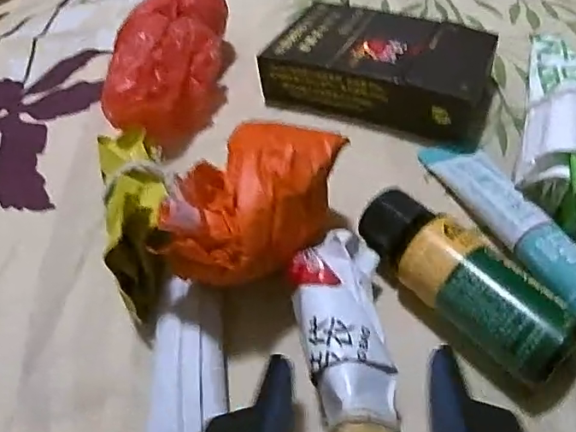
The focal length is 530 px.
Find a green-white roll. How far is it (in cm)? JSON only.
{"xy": [562, 127], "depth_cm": 15.7}
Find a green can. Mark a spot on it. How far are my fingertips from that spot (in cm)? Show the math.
Where the fingertips would meet: at (359, 376), depth: about 13.1 cm
Green can: at (481, 286), depth: about 13.1 cm
Ahead = object depth - fingertip depth = 13.1 - 13.1 = 0.0 cm
Right of the fingertips: about 3.1 cm
Down from the fingertips: about -2.3 cm
Straight-line distance = sqrt(ahead^2 + right^2 + down^2) = sqrt(0.0^2 + 3.1^2 + (-2.3)^2) = 3.9 cm
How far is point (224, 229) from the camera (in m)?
0.126
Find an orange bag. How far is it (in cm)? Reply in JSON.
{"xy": [259, 204], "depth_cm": 12.9}
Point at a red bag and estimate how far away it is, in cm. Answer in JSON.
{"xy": [169, 63], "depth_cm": 18.2}
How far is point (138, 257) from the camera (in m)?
0.132
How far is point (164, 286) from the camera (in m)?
0.142
